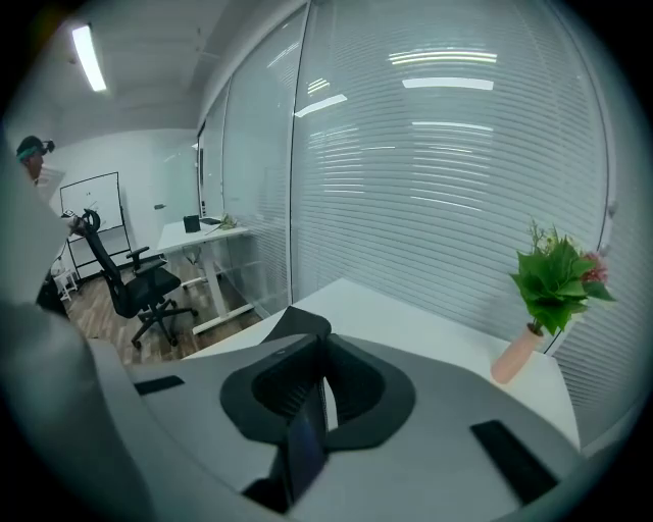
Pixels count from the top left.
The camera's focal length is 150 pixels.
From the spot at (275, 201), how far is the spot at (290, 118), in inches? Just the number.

16.4

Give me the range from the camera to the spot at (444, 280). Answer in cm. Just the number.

37.7

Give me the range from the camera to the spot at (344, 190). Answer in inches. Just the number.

20.5

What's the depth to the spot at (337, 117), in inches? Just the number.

17.7

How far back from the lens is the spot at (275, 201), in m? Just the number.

0.774

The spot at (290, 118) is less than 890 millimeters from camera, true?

Yep.

